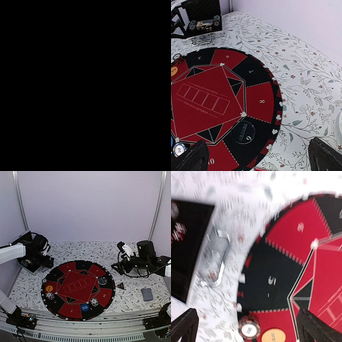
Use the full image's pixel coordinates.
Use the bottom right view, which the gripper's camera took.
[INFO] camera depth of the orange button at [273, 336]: 205 mm
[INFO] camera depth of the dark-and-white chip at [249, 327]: 186 mm
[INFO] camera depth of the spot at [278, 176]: 233 mm
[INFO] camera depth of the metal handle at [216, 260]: 223 mm
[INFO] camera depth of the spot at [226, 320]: 215 mm
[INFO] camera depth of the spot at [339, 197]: 226 mm
